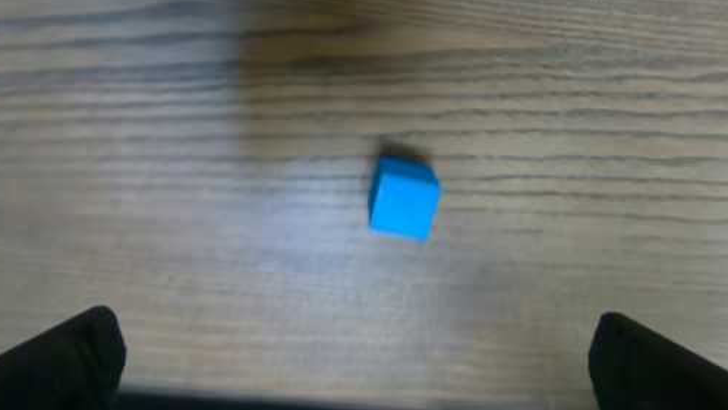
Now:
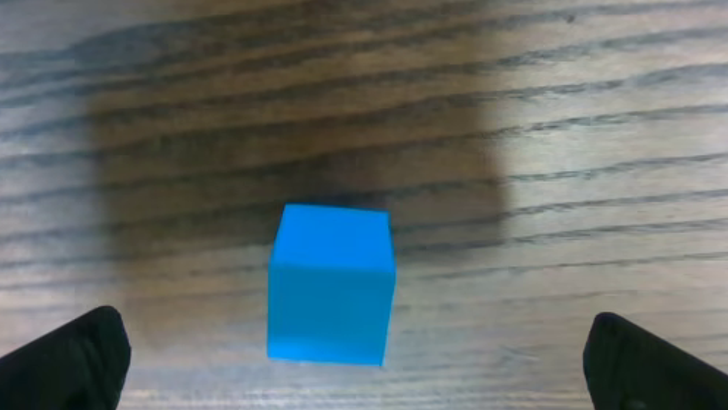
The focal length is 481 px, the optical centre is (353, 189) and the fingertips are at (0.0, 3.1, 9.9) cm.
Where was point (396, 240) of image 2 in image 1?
[435, 185]
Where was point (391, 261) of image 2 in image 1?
[437, 190]
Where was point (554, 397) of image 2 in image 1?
[512, 297]
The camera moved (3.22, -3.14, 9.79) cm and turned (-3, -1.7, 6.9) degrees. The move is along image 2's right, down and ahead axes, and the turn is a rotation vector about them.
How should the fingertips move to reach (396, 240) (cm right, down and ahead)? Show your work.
Same point in image 1: (435, 185)
Lens distortion: small
Corrected for the turn = (435, 185) rotated by (3, 1.7, -6.9) degrees = (447, 149)
Parallax in y = 149 − 240 = -91 px
Pixels from centre = 149 − 189 = -40 px
Depth = (focal length × move down − pixels from centre × move ahead) / parallax = (481 × (-3.14) − (-40) × 9.79) / (-91) = (-1510.34 − (-391.6)) / (-91) = -1118.74 / (-91) = 12.3 cm
Right of the camera = (x − centre x) × depth / focal length = (396 − 353) × 12.3 / 481 = 1.1 cm
Down from the camera = (y − centre y) × depth / focal length = (240 − 189) × 12.3 / 481 = 1.3 cm
From the fingertips = (right, down, depth) − fingertips = (1.1, 1.3, 12.3) − (0.0, 3.1, 9.9) = (1.1, -1.8, 2.4) cm
If I closed now, would that point be between the fingertips? no
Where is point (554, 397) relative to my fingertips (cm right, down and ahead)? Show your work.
Same point in image 1: (512, 297)
Lens distortion: small
Corrected for the turn = (512, 297) rotated by (3, 1.7, -6.9) degrees = (537, 251)
Parallax in y = 251 − 397 = -146 px
Pixels from centre = 251 − 189 = 62 px
Depth = (focal length × move down − pixels from centre × move ahead) / parallax = (481 × (-3.14) − 62 × 9.79) / (-146) = (-1510.34 − 606.98) / (-146) = -2117.32 / (-146) = 14.5 cm
Right of the camera = (x − centre x) × depth / focal length = (554 − 353) × 14.5 / 481 = 6.1 cm
Down from the camera = (y − centre y) × depth / focal length = (397 − 189) × 14.5 / 481 = 6.3 cm
From the fingertips = (right, down, depth) − fingertips = (6.1, 6.3, 14.5) − (0.0, 3.1, 9.9) = (6.1, 3.2, 4.6) cm
If I closed now, would that point be between the fingertips? no
